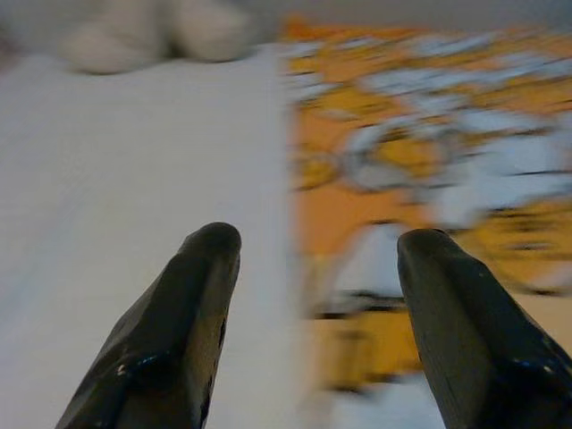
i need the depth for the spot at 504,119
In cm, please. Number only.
51.6
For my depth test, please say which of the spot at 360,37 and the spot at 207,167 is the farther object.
spot at 360,37
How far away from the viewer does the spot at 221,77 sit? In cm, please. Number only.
78.8
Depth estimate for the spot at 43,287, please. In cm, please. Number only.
33.3
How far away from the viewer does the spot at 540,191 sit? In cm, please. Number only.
37.0
